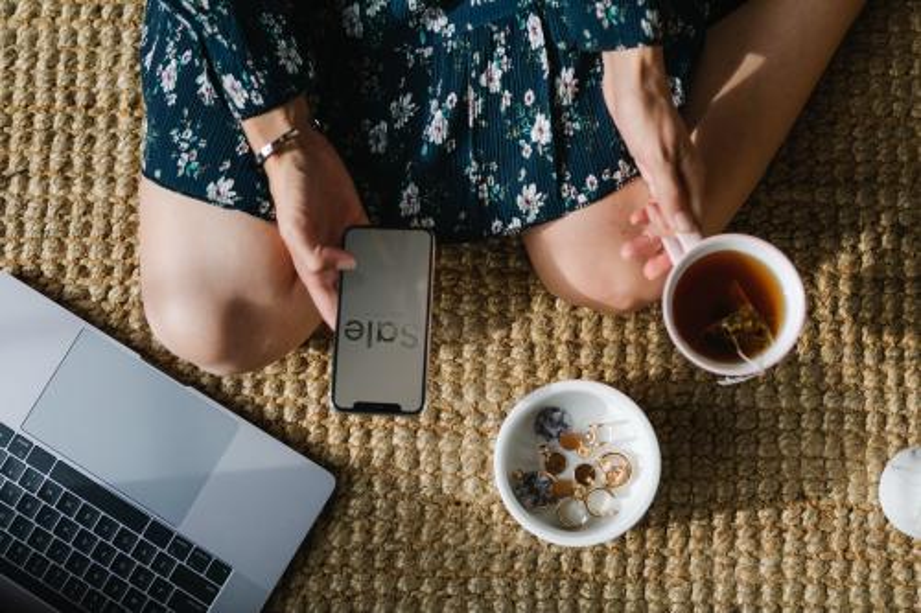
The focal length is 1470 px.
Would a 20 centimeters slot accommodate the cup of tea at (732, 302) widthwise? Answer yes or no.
yes
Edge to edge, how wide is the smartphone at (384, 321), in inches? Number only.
2.8
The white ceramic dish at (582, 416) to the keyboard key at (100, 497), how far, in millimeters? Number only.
409
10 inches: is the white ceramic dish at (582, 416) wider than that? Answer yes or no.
no
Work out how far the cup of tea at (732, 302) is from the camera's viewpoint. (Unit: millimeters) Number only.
1078
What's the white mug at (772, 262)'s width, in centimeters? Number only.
10.3
